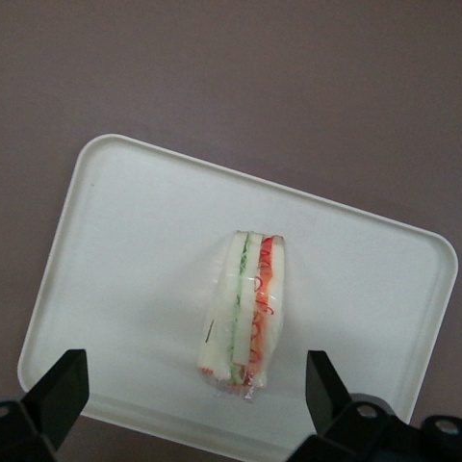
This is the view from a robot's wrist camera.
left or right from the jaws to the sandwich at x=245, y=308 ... right
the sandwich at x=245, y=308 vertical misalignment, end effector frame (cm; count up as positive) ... -3.3
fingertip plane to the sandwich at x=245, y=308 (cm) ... 14.6
